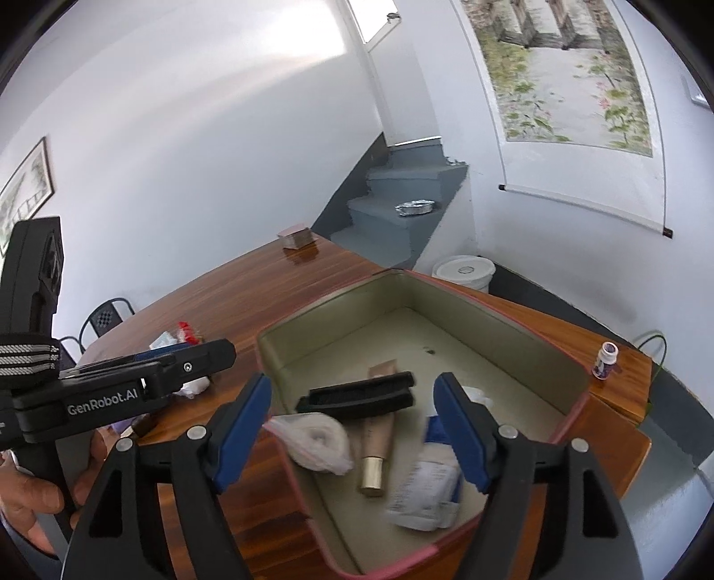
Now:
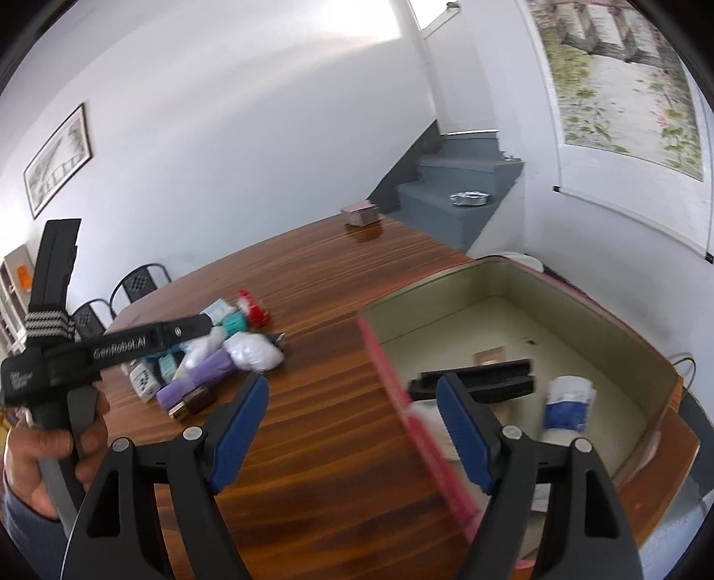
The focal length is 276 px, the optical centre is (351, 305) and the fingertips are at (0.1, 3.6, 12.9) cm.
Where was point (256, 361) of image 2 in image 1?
[186, 387]
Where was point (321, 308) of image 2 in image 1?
[246, 334]
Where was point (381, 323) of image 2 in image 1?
[282, 345]
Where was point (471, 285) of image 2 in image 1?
[373, 300]
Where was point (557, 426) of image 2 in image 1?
[433, 440]
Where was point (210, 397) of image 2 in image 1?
[151, 422]
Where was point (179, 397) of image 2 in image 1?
[127, 424]
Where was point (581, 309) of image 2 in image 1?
[480, 314]
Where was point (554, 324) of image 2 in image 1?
[458, 331]
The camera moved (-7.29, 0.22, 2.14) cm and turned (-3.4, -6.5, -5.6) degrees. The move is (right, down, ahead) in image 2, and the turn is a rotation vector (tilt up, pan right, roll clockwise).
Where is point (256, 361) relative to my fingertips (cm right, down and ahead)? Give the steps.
Same point in image 1: (186, 387)
Lens distortion: too large to triangulate
Estimated depth: about 28.5 cm
Right of the camera: about -10.5 cm
Down from the camera: about 6.1 cm
Offset = (right, down, depth) - fingertips = (-10.5, 6.1, 28.5) - (0.1, 3.6, 12.9) = (-10.6, 2.5, 15.6) cm
Is that point where the fingertips would close? no
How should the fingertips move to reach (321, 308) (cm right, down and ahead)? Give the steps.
Same point in image 1: (246, 334)
Lens distortion: too large to triangulate
Estimated depth: about 39.2 cm
Right of the camera: about -4.4 cm
Down from the camera: about 0.5 cm
Offset = (right, down, depth) - fingertips = (-4.4, 0.5, 39.2) - (0.1, 3.6, 12.9) = (-4.5, -3.1, 26.3) cm
Is that point where the fingertips would close? no
